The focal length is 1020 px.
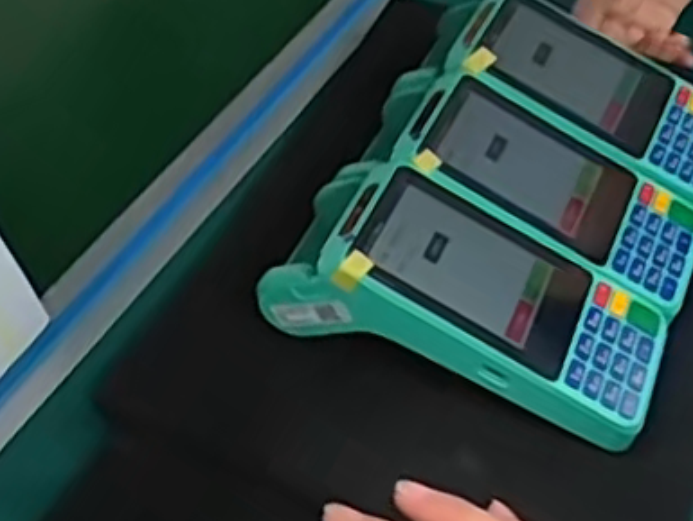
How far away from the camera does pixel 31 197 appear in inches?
58.21

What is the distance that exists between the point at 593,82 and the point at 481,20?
0.066 metres

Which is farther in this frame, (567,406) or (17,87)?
(17,87)

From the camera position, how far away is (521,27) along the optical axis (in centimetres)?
53.2

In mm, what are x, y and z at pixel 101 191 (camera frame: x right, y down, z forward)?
(-371, -104, 1527)

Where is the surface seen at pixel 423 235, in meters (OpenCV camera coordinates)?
(0.033, -0.011, 0.442)

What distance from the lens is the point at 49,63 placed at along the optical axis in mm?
1355

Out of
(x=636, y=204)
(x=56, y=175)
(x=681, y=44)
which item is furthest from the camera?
(x=56, y=175)

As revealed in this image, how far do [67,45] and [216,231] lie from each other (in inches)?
36.31

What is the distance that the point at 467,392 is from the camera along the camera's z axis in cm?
44.3

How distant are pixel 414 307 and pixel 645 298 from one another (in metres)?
0.115

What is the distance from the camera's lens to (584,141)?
20.05 inches

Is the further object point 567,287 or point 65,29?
point 65,29

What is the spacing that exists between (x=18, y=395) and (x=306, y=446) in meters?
0.132

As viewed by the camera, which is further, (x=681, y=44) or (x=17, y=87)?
(x=17, y=87)

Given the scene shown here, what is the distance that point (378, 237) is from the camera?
43.5 centimetres

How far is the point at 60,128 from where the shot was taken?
1435mm

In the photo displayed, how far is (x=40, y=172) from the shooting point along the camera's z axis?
1452 mm

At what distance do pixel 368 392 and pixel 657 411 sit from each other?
125 mm

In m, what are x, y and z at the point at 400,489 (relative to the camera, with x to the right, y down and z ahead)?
(0.018, 0.075, 0.335)

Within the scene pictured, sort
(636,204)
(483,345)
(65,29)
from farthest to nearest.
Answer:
1. (65,29)
2. (636,204)
3. (483,345)

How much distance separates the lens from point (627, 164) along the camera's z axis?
1.662 ft

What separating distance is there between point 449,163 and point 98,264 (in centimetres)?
17.6
